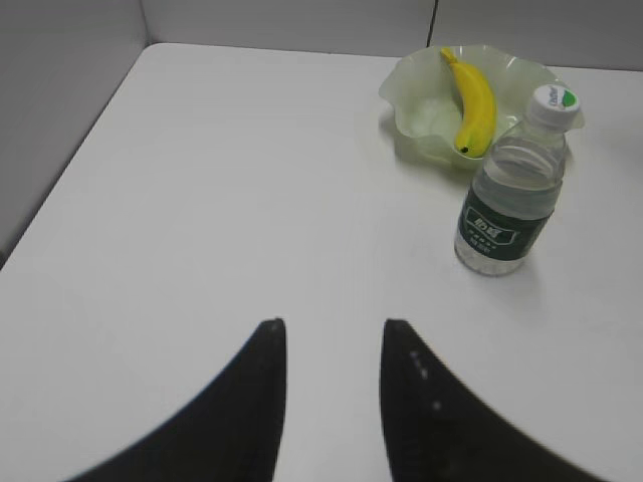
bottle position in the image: (507, 206)
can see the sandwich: N.
